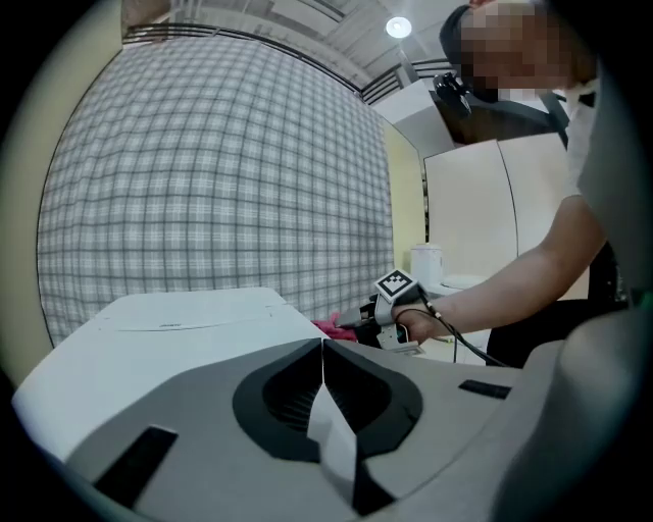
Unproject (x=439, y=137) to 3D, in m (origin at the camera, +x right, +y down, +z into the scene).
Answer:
(1.759, -1.918, 1.704)

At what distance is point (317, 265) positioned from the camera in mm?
639

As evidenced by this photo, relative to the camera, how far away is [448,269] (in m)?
1.287

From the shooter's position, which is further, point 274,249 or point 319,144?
point 319,144

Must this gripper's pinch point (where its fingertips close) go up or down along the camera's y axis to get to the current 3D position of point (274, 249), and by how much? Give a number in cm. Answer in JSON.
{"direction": "up", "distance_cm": 9.0}

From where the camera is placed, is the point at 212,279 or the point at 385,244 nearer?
the point at 212,279

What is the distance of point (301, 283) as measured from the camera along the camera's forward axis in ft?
1.945

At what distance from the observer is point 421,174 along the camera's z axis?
1445 millimetres

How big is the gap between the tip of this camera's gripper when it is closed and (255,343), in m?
0.127

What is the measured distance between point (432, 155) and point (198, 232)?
226.0cm

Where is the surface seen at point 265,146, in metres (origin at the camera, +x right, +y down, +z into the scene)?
(-0.226, -0.424, 0.478)

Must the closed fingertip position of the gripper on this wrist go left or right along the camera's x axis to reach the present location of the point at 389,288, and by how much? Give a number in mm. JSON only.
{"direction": "right", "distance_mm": 107}

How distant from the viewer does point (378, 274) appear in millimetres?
909

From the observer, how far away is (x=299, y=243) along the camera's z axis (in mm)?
584

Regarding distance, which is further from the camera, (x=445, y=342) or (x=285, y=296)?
(x=445, y=342)

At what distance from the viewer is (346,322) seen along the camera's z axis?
0.289 meters

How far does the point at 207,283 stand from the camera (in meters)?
0.389

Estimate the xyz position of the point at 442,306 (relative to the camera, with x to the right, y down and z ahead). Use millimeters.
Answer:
(188, 76, 211)

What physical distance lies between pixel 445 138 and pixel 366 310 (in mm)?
3051

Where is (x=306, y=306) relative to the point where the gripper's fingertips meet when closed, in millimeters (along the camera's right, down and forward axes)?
(-89, 137, 498)

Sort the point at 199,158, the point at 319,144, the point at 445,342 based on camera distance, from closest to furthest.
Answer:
the point at 199,158, the point at 319,144, the point at 445,342

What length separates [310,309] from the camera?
62.2cm

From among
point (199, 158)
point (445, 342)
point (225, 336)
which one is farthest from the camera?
point (445, 342)

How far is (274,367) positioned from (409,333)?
0.785 ft

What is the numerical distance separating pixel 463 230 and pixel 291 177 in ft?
5.198

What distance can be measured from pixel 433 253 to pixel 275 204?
0.988m

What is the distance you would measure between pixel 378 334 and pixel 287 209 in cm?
49.7
